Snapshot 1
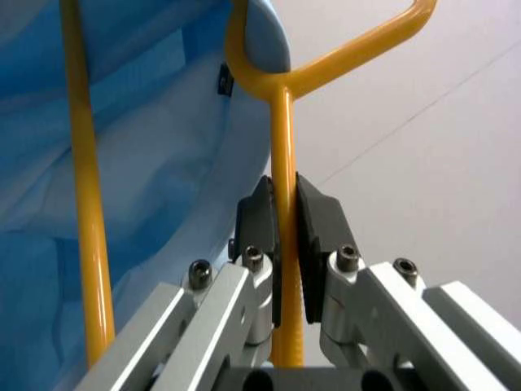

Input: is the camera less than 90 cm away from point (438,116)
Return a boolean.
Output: true
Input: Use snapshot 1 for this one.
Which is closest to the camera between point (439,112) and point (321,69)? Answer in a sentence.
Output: Point (321,69) is nearer the lens.
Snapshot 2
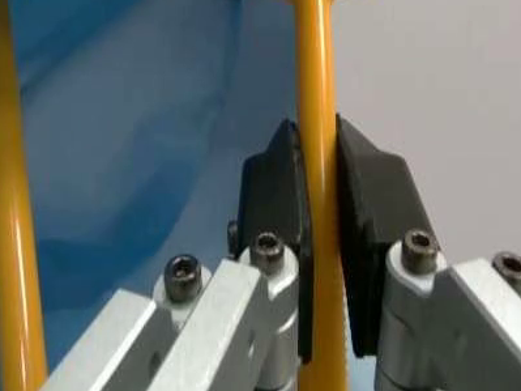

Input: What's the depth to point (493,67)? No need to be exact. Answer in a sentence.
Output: That's 51 cm.
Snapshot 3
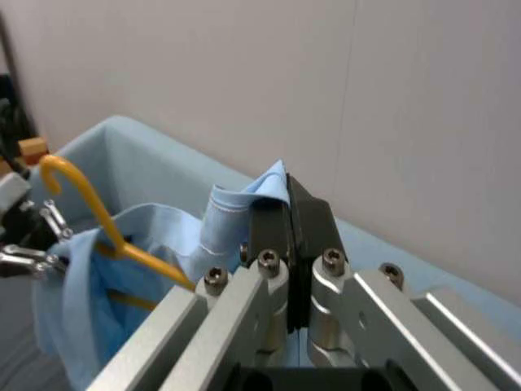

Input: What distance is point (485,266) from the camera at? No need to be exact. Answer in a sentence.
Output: I'd say 51 cm.
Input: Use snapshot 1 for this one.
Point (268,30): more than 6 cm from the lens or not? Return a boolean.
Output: true
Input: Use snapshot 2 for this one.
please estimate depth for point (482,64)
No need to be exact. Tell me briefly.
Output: 52 cm or so.
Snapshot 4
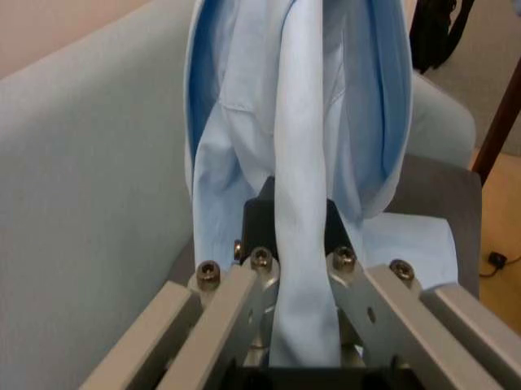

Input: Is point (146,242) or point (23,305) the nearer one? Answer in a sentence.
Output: Point (23,305) is in front.
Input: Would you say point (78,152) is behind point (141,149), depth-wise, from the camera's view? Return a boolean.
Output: false
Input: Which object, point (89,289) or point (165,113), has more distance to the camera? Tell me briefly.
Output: Farther: point (165,113)
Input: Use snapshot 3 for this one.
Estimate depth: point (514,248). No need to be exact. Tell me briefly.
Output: 48 cm or so.
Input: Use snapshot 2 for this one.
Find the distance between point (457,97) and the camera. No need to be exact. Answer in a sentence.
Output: I'd estimate 52 cm.
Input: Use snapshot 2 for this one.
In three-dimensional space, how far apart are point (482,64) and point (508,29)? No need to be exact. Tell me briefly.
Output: Roughly 4 cm.
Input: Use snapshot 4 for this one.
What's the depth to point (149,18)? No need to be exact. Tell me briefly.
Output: 55 cm or so.
